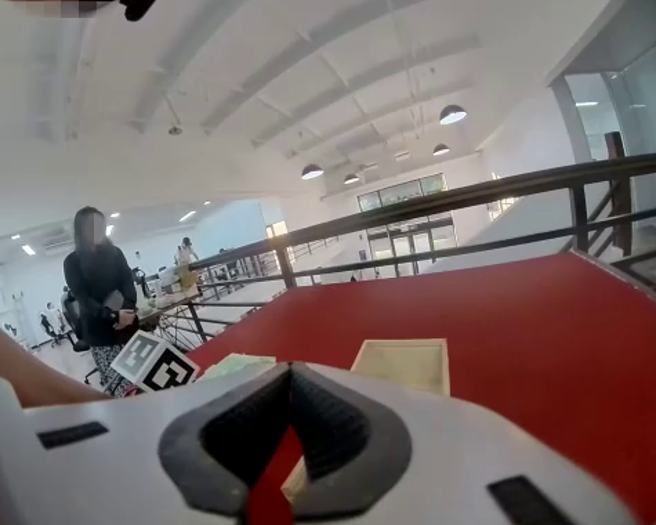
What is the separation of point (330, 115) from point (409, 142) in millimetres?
2940

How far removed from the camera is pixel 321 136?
5281 millimetres

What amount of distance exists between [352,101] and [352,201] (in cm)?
303.0

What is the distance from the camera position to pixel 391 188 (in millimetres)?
6484

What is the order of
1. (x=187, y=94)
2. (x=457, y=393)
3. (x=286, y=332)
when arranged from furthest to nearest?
(x=187, y=94)
(x=286, y=332)
(x=457, y=393)

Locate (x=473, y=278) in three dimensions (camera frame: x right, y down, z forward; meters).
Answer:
(0.465, 0.051, 0.618)

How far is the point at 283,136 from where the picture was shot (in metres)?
4.870

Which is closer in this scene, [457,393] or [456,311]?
[457,393]

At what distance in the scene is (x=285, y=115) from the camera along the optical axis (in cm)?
414.0

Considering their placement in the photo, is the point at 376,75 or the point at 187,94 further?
the point at 376,75

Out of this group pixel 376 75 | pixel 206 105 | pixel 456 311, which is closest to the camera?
pixel 456 311

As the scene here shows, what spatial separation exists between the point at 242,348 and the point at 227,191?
183.65 inches

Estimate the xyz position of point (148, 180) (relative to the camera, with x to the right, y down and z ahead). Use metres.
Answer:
(-3.172, -1.515, 2.718)

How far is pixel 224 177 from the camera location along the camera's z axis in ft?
13.680

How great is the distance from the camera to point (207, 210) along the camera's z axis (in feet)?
15.416

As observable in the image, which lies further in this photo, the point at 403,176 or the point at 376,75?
the point at 403,176

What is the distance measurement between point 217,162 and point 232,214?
148.6 centimetres

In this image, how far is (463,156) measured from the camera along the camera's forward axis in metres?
5.568

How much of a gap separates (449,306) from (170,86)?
13.135ft

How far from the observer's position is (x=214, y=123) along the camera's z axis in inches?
132.29

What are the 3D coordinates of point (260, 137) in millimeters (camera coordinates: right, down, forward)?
(-1654, -3269, 4677)

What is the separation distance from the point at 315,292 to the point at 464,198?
0.707 metres

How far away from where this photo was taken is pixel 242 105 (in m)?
3.315
